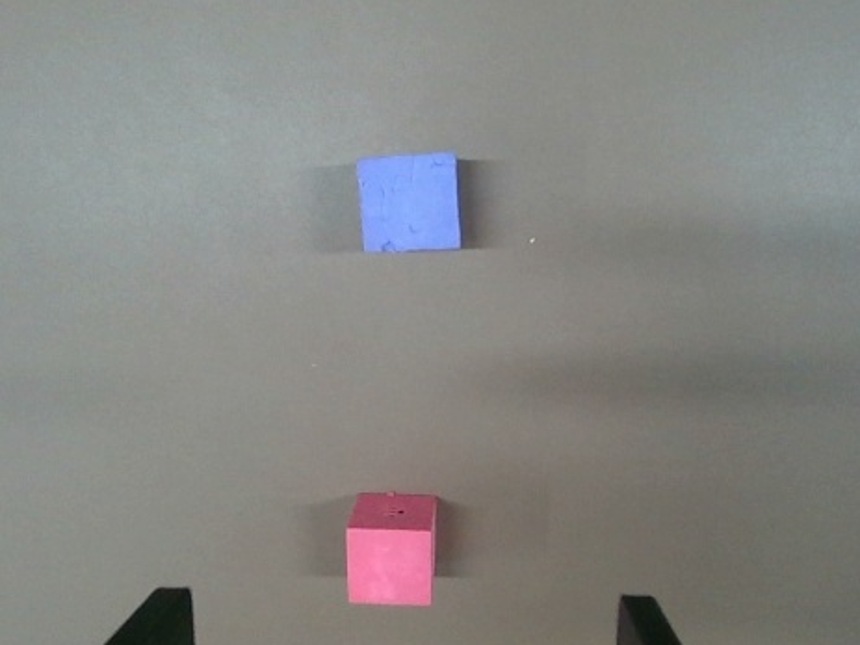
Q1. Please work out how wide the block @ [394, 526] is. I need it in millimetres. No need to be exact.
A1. 60

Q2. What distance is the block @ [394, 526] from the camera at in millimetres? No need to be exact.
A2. 508

